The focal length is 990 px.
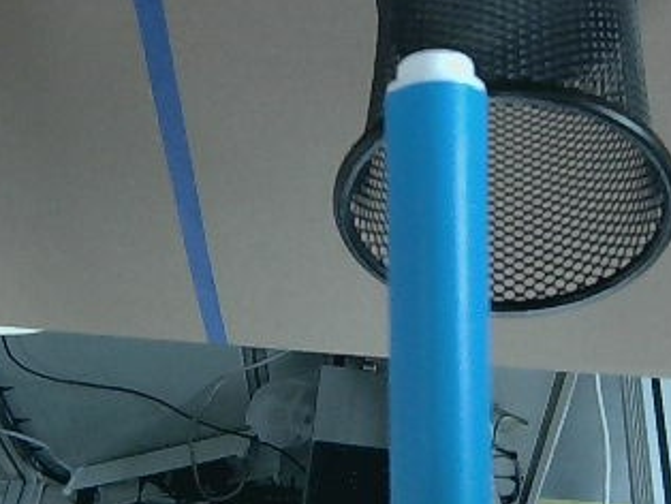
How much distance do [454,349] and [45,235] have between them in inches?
13.97

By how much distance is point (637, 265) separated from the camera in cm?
27.1

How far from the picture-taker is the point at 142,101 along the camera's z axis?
0.38 m

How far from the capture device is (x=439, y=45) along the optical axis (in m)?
0.26

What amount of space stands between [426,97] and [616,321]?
348mm

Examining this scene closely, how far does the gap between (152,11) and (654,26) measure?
0.17m

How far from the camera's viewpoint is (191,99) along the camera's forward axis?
14.84 inches

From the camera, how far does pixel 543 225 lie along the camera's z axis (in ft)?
1.01

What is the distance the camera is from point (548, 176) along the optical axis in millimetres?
320

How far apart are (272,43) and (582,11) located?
0.13 m

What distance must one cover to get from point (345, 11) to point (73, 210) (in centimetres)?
16.6

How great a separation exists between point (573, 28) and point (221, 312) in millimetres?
272

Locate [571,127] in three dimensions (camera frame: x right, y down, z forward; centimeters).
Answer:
(7.8, -4.2, 32.6)

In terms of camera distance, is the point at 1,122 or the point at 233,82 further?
the point at 1,122

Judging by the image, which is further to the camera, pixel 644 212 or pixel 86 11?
pixel 86 11

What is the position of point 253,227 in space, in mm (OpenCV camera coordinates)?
(-36, -11, 432)

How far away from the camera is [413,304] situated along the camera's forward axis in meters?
0.13

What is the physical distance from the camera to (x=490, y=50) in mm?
249

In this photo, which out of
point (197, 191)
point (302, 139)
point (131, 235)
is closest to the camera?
point (302, 139)

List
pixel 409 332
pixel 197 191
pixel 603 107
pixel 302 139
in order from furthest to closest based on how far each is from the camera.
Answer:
1. pixel 197 191
2. pixel 302 139
3. pixel 603 107
4. pixel 409 332

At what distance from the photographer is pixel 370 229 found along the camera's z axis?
28.6cm

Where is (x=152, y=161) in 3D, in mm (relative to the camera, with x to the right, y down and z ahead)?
(-75, -37, 407)

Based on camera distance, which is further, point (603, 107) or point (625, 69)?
point (625, 69)
